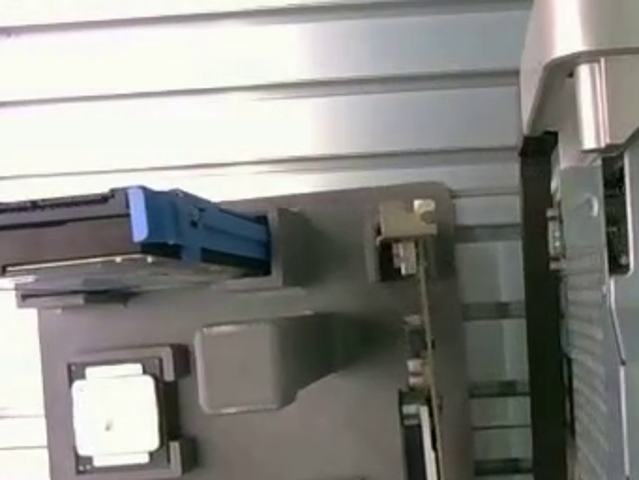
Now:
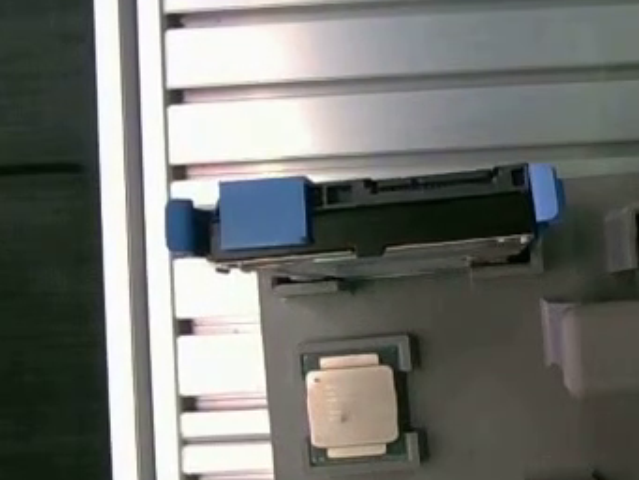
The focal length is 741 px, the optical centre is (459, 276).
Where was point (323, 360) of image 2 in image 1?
[88, 370]
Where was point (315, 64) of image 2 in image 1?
[103, 80]
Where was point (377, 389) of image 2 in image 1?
[139, 398]
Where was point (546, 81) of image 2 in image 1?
[318, 94]
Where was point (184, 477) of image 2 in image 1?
out of view
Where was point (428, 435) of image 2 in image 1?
[197, 444]
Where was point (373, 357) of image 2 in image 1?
[137, 367]
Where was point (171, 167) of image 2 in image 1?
out of view
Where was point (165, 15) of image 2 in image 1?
out of view
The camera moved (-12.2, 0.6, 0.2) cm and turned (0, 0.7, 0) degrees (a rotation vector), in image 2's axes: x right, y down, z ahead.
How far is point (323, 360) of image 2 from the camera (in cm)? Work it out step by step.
Same point in image 1: (88, 370)
Lens distortion: small
Corrected for the turn = (88, 370) rotated by (0, -0.7, 0) degrees = (77, 371)
Disparity in x = 77 - 323 = -246 px
Pixels from centre = 77 - 459 = -382 px
Depth = (focal length * move right - pixels from centre * move ahead) / disparity = (741 * (-12.2) - (-382) * 0.2) / (-246) = (-9040.2 - (-76.4)) / (-246) = -8963.8 / (-246) = 36.4 cm
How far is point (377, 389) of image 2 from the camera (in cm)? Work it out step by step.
Same point in image 1: (139, 398)
Lens distortion: small
Corrected for the turn = (139, 398) rotated by (0, -0.7, 0) degrees = (128, 399)
Disparity in x = 128 - 377 = -249 px
Pixels from centre = 128 - 459 = -331 px
Depth = (focal length * move right - pixels from centre * move ahead) / disparity = (741 * (-12.2) - (-331) * 0.2) / (-249) = (-9040.2 - (-66.2)) / (-249) = -8974 / (-249) = 36.0 cm
